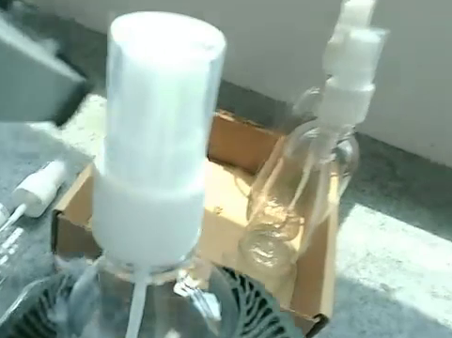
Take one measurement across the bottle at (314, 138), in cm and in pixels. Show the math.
True size ≈ 15.2 cm
Edges: (262, 275), (356, 29)
Size in the image = √((356 - 262)² + (275 - 29)²) = 263 px
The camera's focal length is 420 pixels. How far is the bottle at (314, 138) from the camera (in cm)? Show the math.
Depth = focal length · true size / size in the image = 420 · 15.2 / 263 = 24.3 cm
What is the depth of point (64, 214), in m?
0.224
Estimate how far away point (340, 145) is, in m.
0.217
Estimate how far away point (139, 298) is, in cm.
10.0
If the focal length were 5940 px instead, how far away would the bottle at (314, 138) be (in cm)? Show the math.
Depth = focal length · true size / size in the image = 5940 · 15.2 / 263 = 343.3 cm
